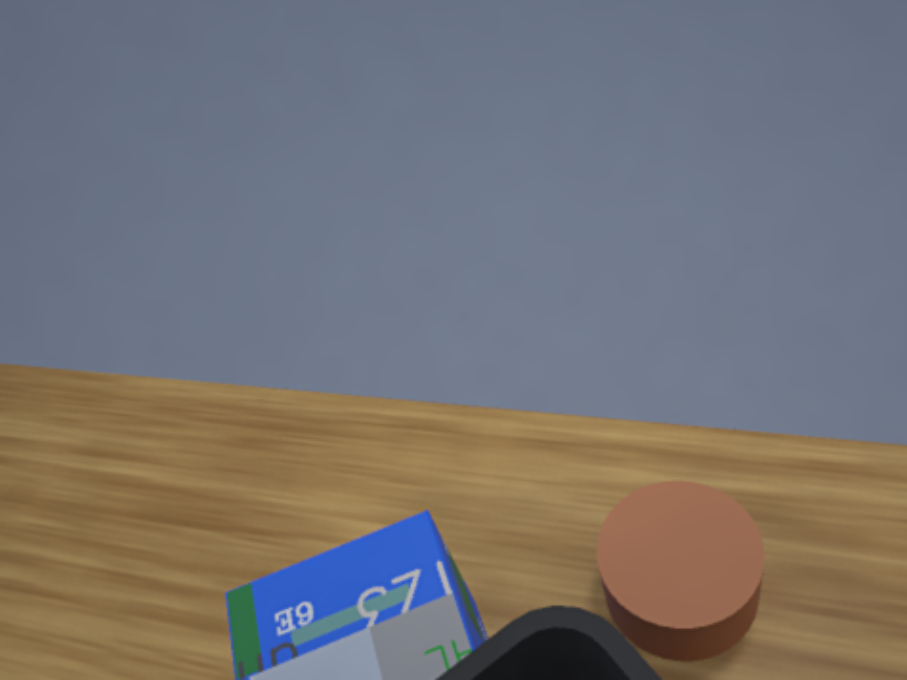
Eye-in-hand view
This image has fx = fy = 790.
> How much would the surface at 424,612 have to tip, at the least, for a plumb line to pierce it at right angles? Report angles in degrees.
0°
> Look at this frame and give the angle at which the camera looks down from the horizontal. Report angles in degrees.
45°
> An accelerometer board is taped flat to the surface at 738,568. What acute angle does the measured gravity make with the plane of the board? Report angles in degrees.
90°
